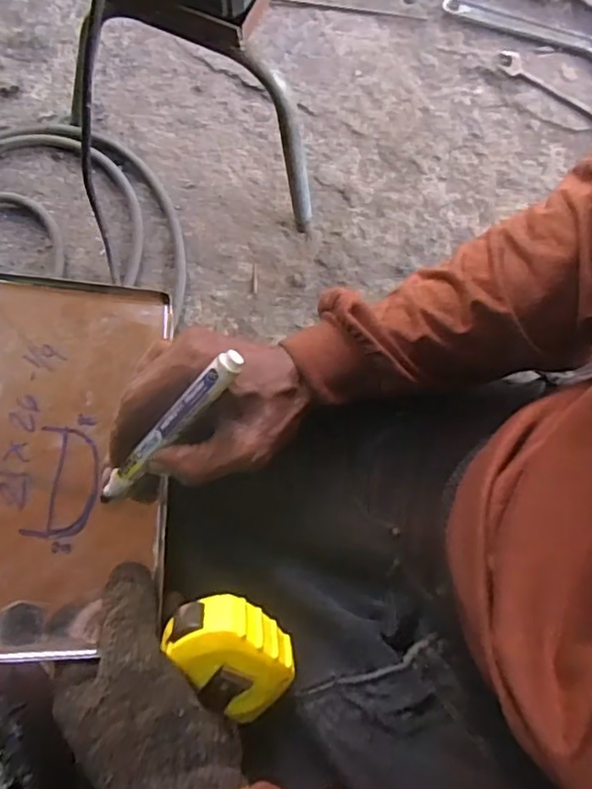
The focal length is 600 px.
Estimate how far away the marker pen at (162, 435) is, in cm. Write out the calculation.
Opposite edges: (240, 354), (101, 500)
Real size parallel to the image plane ≈ 11.7 cm
Apparent size = √((240 - 101)² + (500 - 354)²) = 202 px
Distance from the camera = focal length · real size / apparent size = 600 · 11.7 / 202 = 34.8 cm
